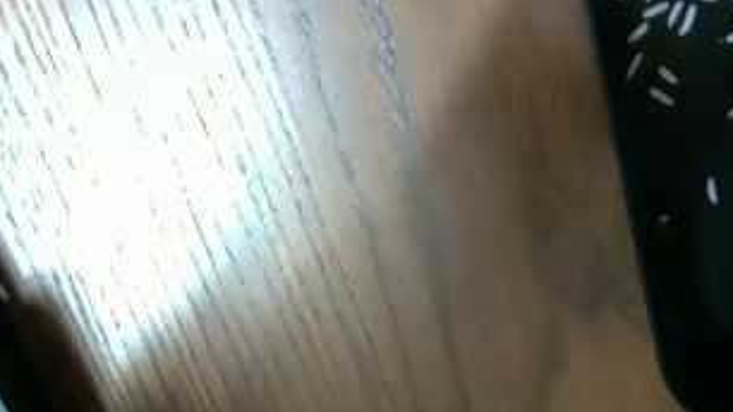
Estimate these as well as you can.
The spot at pixel x=542, y=209 sits 220 millimetres from the camera.
The camera sees the spot at pixel x=511, y=46 at a depth of 210 millimetres.
Measured point to point, the spot at pixel x=542, y=209 and the spot at pixel x=326, y=406 are 89 millimetres apart.
